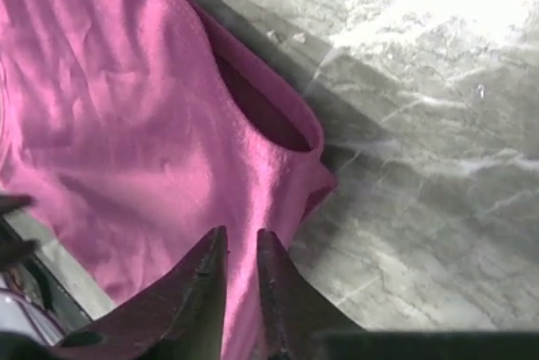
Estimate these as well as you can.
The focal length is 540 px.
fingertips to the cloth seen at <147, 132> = 4 inches.
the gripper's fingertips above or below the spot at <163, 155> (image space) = Below.
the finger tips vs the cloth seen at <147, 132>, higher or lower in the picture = Lower.
